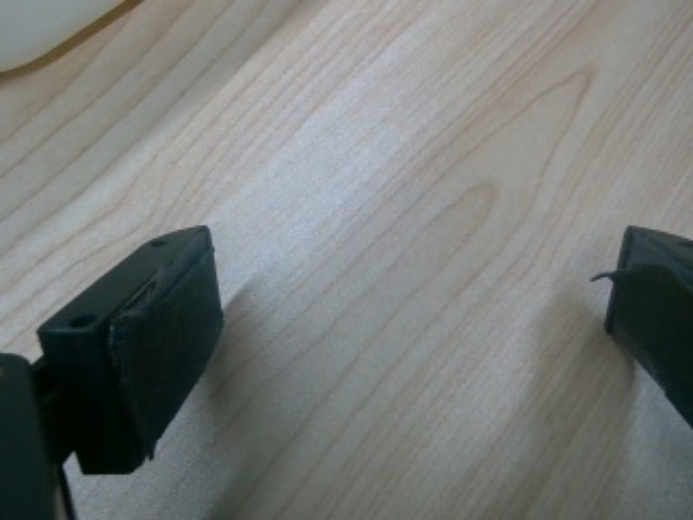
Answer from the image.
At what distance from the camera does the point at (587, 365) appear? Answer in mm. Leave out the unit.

94

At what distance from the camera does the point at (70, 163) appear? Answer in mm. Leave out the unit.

123

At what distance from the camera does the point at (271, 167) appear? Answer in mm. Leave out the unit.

118

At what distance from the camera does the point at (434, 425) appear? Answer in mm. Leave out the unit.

92

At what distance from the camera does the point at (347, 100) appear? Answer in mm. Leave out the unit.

126

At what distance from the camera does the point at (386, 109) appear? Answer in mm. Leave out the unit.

124

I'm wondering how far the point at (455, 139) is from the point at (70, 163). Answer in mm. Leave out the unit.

98

